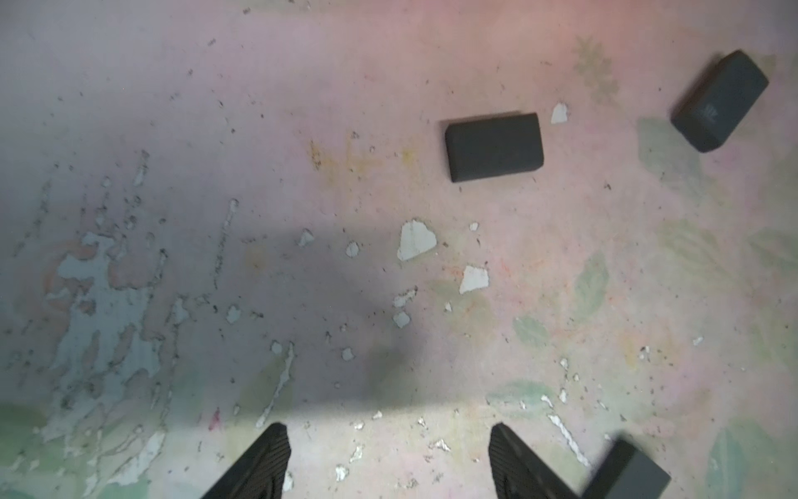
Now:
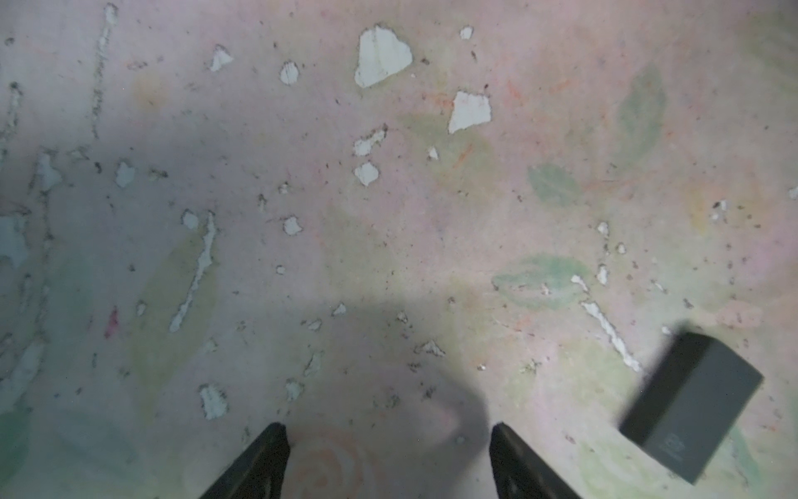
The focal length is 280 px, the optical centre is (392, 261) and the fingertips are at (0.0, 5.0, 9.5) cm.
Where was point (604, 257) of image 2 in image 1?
[564, 383]
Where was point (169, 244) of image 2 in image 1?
[260, 364]
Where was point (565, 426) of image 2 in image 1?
out of view
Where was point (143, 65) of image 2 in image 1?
[252, 240]
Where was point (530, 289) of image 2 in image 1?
[512, 404]
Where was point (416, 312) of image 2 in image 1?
[431, 418]
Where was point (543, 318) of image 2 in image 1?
[520, 425]
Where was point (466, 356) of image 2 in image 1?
[466, 451]
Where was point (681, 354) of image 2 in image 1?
[616, 456]
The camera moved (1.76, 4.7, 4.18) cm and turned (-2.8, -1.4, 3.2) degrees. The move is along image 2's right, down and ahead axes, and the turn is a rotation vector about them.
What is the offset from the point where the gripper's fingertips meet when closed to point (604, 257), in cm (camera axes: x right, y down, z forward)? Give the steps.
Match in image 1: (564, 383)
Lens distortion: small, but non-square pixels can throw off triangulation
Estimated depth ≈ 10.0 cm
Right of the camera = (x - centre x) × depth / focal length = (604 - 392) × 10.0 / 280 = 7.6 cm
Down from the camera = (y - centre y) × depth / focal length = (257 - 261) × 10.0 / 280 = -0.1 cm
From the fingertips = (right, down, depth) - fingertips = (7.6, -0.1, 10.0) - (0.0, 5.0, 9.5) = (7.6, -5.1, 0.5) cm
If I closed now, would that point be between the fingertips? no
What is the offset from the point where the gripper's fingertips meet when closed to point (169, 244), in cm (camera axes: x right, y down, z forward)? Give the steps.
Match in image 1: (260, 364)
Lens distortion: small, but non-square pixels can throw off triangulation
Estimated depth ≈ 9.2 cm
Right of the camera = (x - centre x) × depth / focal length = (169 - 392) × 9.2 / 280 = -7.3 cm
Down from the camera = (y - centre y) × depth / focal length = (244 - 261) × 9.2 / 280 = -0.6 cm
From the fingertips = (right, down, depth) - fingertips = (-7.3, -0.6, 9.2) - (0.0, 5.0, 9.5) = (-7.3, -5.6, -0.3) cm
If I closed now, would that point be between the fingertips? no
